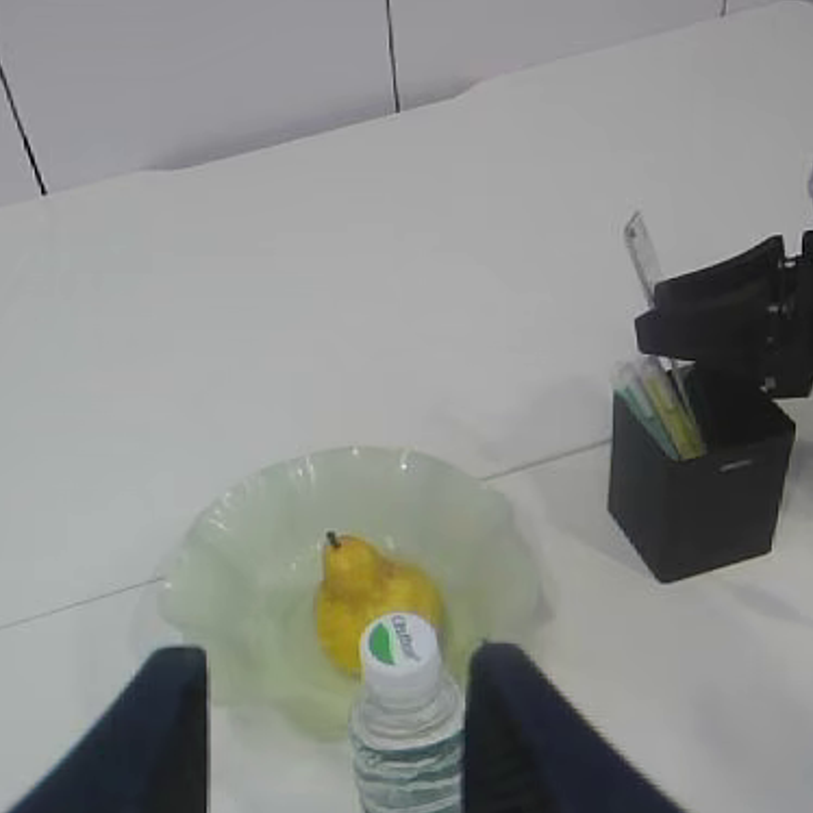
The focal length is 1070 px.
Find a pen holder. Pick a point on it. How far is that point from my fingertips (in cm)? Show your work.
Where the fingertips would meet: pixel (334, 722), depth ≈ 12.0 cm
Pen holder: pixel (701, 514), depth ≈ 61.1 cm
Ahead = object depth - fingertip depth = 61.1 - 12.0 = 49.1 cm
Right of the fingertips ≈ 21.8 cm
Down from the fingertips ≈ 1.0 cm
Straight-line distance = sqrt(ahead^2 + right^2 + down^2) = sqrt(49.1^2 + 21.8^2 + 1.0^2) = 53.7 cm
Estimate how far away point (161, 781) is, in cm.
9.1
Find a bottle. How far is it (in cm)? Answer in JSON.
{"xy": [407, 716], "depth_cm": 43.1}
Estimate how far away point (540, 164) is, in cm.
105.1
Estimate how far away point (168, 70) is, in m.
1.112
